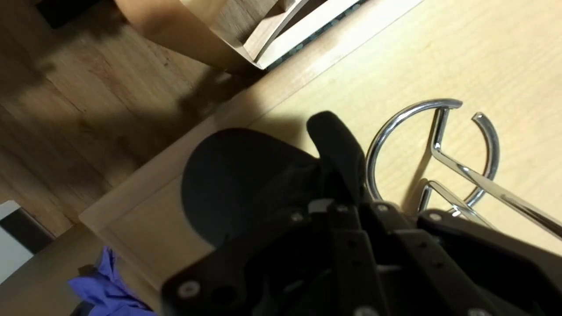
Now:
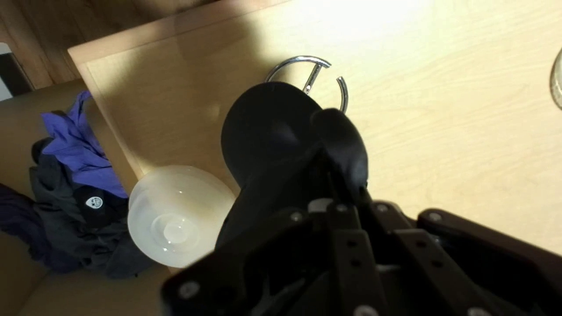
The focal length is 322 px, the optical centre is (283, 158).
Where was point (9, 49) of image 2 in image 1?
[17, 205]
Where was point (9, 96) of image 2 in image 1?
[30, 256]
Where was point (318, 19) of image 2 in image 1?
[423, 46]
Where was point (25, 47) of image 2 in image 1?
[32, 196]
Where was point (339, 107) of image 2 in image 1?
[485, 155]
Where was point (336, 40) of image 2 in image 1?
[457, 64]
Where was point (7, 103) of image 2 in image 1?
[28, 270]
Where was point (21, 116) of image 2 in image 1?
[46, 286]
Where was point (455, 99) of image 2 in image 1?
out of view
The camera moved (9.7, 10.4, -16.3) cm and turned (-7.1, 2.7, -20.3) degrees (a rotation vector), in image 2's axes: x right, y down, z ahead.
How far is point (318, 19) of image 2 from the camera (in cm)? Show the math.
In image 1: (423, 46)
Lens distortion: small
With the camera's turn undone = (423, 46) rotated by (7.1, -2.7, 20.3) degrees = (448, 58)
Disparity in x = 448 - 318 = 130 px
Pixels from centre = 448 - 283 = 165 px
Depth = (focal length * move right - pixels from centre * move ahead) / disparity = (322 * 9.7 - 165 * (-16.3)) / 130 = (3123.4 - (-2689.5)) / 130 = 5812.9 / 130 = 44.7 cm
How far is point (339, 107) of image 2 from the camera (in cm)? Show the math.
In image 1: (485, 155)
Lens distortion: small
With the camera's turn undone = (485, 155) rotated by (7.1, -2.7, 20.3) degrees = (460, 182)
Disparity in x = 460 - 339 = 121 px
Pixels from centre = 460 - 283 = 177 px
Depth = (focal length * move right - pixels from centre * move ahead) / disparity = (322 * 9.7 - 177 * (-16.3)) / 121 = (3123.4 - (-2885.1)) / 121 = 6008.5 / 121 = 49.7 cm
